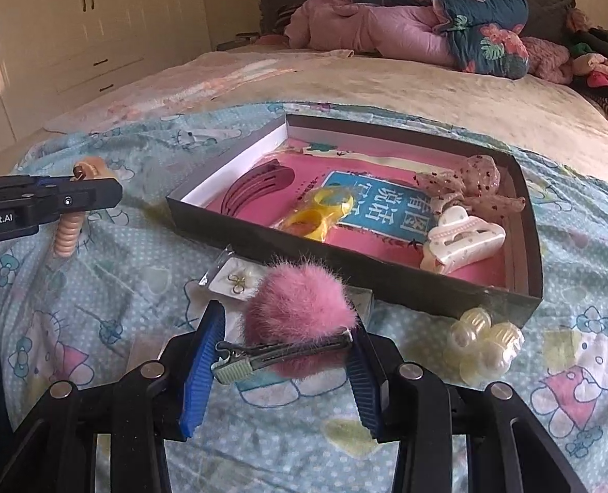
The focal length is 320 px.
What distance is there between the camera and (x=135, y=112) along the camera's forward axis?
658 millimetres

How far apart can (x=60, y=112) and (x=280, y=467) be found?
7.756ft

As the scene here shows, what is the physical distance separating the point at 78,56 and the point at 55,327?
7.487ft

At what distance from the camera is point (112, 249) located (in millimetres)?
254

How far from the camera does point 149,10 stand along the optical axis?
177.2cm

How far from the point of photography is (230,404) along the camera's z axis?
160 mm

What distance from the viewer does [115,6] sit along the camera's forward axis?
150.6 centimetres

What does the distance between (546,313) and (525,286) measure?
1.22 inches

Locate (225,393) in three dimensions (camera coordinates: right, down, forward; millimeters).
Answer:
(-44, 86, 166)

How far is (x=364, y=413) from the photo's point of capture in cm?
7.9

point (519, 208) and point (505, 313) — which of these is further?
point (519, 208)

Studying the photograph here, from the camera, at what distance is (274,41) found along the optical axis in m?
1.579

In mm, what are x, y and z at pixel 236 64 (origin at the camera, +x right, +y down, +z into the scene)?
(-253, -708, 1068)

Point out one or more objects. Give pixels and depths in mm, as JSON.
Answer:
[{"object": "pink pompom hair clip", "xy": [299, 311], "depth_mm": 93}, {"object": "pearly clip", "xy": [485, 342], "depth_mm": 148}]

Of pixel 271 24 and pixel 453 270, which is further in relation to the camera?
pixel 271 24

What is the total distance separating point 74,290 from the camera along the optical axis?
8.81 inches

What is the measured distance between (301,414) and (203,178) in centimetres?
23.4
